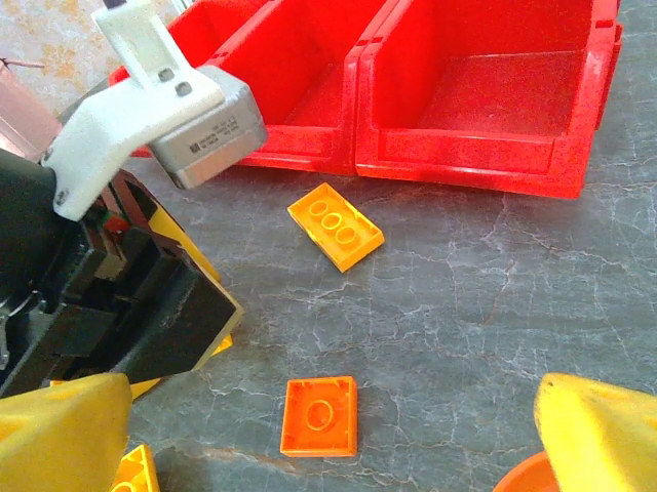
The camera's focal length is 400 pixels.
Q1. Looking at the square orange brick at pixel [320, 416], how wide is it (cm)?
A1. 3.3 cm.

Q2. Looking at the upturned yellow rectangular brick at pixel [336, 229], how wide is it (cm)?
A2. 3.3 cm.

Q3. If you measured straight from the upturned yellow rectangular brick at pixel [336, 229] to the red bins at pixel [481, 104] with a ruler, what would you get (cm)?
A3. 14.8 cm.

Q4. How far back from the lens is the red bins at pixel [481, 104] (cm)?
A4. 28.9 cm.

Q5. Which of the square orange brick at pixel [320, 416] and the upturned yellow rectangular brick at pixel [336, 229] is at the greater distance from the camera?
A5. The upturned yellow rectangular brick.

